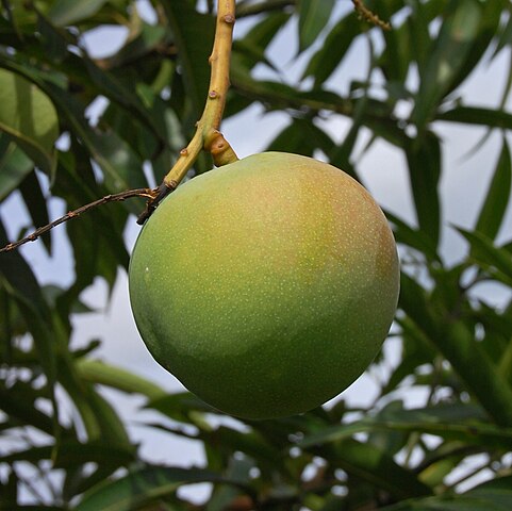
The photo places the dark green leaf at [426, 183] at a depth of 102.1 cm.
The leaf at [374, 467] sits 87.8 cm from the camera.
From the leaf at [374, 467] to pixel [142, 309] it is 33.2 cm.
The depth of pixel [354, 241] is 57.3 cm.
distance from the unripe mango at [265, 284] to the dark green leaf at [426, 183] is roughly 48.4 cm
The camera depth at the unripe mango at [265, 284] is 55.5 cm.
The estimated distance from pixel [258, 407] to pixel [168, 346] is 4.3 cm.
